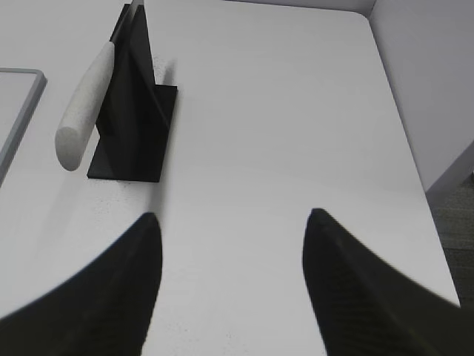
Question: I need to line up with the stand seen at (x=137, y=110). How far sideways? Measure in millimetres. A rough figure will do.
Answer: 102mm to the left to line up with the stand seen at (x=137, y=110).

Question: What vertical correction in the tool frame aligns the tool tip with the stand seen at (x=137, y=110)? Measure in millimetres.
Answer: The gripper's vertical error to the stand seen at (x=137, y=110), expressed in its own frame, is 40mm down.

